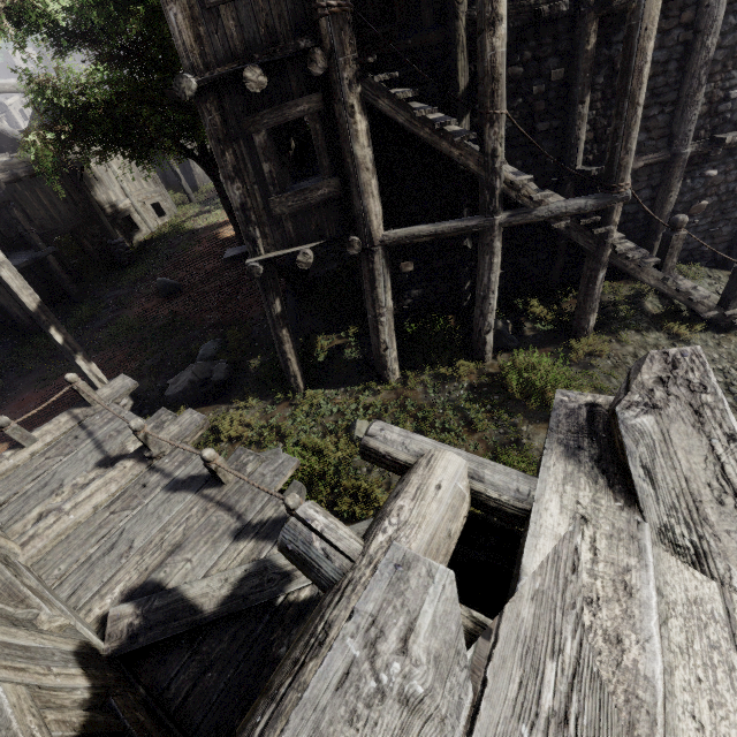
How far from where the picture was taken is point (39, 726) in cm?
212

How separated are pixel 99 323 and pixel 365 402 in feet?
41.6

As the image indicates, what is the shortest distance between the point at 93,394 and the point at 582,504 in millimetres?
8145

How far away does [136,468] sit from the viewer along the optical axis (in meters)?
5.77

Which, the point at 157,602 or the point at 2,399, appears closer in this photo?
the point at 157,602

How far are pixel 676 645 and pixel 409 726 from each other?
1.00 m

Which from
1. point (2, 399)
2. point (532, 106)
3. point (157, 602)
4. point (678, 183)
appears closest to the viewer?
point (157, 602)

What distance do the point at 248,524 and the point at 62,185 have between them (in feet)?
70.8

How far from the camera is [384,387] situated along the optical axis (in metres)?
8.82

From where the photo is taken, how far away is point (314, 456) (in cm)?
783

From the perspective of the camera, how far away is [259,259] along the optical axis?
7.05 metres

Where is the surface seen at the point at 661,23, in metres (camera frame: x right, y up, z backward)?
(5.69, 6.70, -7.16)

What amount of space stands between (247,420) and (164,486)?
3355 mm

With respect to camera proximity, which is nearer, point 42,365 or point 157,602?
point 157,602

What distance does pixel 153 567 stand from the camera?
459cm

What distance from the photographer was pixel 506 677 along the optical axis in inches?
49.6

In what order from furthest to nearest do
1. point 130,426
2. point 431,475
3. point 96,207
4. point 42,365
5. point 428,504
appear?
point 96,207
point 42,365
point 130,426
point 431,475
point 428,504

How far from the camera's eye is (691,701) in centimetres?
119

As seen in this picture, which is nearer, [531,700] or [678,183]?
[531,700]

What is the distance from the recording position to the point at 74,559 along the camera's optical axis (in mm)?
4750

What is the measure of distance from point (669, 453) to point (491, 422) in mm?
5966

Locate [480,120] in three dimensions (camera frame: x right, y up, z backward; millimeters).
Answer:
(1866, 4125, -6125)

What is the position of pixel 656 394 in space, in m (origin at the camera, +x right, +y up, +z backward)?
(1.58, -0.14, -2.02)
